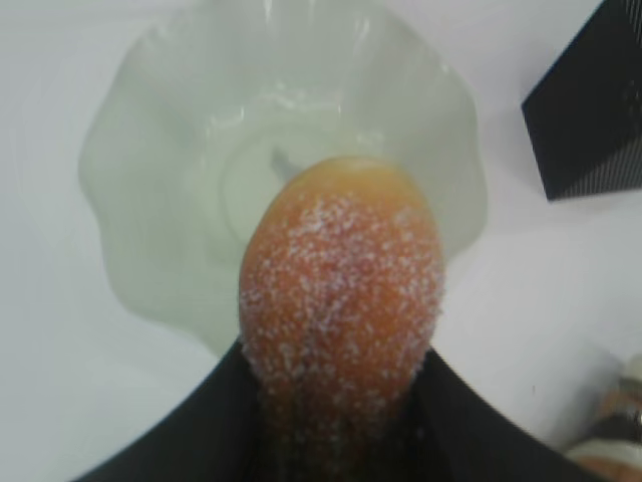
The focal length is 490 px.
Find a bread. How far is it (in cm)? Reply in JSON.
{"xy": [341, 321], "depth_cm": 8.9}
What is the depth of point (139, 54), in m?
0.272
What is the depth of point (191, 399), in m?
0.084
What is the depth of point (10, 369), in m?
0.279
